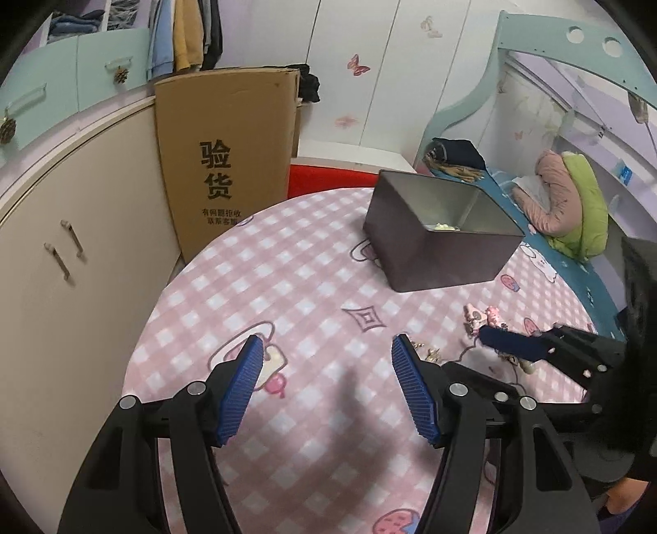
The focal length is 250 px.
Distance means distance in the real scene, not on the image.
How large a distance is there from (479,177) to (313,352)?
1.58 m

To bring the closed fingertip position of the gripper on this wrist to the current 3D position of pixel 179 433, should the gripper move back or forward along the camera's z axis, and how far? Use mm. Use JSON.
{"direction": "back", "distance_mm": 79}

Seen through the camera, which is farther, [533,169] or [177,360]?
[533,169]

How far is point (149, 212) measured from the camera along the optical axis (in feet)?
2.26

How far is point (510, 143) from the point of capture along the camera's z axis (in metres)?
1.30

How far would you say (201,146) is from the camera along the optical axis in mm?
658

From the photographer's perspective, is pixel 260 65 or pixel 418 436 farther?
pixel 260 65

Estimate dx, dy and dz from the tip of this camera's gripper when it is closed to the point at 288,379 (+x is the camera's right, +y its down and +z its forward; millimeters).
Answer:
(-26, 30, 19)

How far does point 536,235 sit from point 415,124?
37.78 inches

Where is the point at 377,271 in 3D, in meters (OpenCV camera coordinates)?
(0.043, -0.004, 0.227)

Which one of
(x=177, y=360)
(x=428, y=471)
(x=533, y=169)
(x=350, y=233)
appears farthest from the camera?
(x=533, y=169)

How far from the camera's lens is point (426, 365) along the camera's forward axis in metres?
0.09

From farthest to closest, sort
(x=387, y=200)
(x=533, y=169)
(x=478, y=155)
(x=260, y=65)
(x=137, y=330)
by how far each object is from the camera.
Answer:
(x=533, y=169)
(x=478, y=155)
(x=260, y=65)
(x=137, y=330)
(x=387, y=200)

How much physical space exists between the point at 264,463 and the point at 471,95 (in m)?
1.79

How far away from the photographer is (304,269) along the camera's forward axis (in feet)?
0.70

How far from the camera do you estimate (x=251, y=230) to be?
23.7cm

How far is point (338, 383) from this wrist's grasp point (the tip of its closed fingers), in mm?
41

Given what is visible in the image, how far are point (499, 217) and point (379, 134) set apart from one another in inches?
53.83

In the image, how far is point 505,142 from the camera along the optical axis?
130.5 cm

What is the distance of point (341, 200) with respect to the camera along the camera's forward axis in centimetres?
29.9

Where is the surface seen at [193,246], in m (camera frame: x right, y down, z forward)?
(-0.578, -0.124, 0.959)

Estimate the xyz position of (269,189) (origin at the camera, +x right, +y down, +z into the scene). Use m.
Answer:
(-0.207, -0.295, 0.817)

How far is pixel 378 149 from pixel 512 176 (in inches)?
40.53

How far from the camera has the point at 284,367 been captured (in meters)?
0.15

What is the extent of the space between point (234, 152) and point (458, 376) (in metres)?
0.81

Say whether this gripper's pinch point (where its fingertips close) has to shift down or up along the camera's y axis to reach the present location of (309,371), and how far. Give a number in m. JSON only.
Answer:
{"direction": "down", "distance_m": 0.027}

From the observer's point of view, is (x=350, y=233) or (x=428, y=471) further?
(x=350, y=233)
